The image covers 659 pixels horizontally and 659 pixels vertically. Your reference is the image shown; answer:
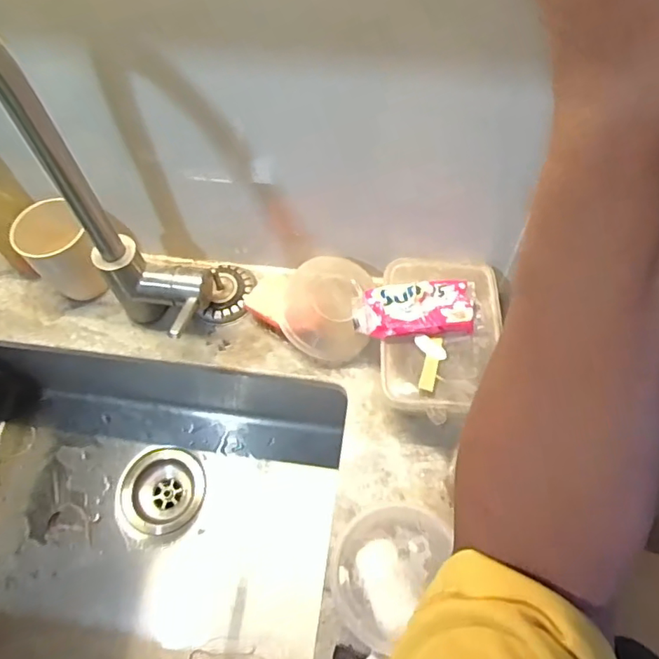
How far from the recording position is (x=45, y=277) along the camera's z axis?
2.021ft

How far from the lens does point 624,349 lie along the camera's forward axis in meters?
0.185

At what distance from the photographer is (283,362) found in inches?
24.38

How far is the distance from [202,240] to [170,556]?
434 millimetres

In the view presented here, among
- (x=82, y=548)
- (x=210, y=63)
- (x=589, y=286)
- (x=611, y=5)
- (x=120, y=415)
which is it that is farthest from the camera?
(x=120, y=415)

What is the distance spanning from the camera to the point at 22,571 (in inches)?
28.77

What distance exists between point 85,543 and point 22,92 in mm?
578

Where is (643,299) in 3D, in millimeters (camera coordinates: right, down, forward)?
(98, -9, 175)

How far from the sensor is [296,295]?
0.590m

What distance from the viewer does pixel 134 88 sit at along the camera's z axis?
0.454 meters

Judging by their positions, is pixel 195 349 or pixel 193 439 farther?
pixel 193 439

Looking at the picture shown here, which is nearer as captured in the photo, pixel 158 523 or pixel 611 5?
pixel 611 5

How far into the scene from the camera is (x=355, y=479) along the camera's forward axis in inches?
21.90

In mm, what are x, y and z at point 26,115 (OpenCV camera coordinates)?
(-216, -153, 392)

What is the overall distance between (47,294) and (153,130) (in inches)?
9.58

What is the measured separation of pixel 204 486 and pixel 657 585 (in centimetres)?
105.8

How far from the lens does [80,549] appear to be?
73.0 cm

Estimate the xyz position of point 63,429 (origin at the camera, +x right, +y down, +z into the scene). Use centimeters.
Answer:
(-37.8, 14.1, 79.6)

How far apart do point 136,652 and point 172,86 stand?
2.169 ft

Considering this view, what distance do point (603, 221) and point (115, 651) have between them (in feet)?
2.581

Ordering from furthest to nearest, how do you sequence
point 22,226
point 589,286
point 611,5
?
point 22,226 → point 589,286 → point 611,5

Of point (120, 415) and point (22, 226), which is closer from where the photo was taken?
point (22, 226)

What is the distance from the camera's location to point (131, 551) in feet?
2.448
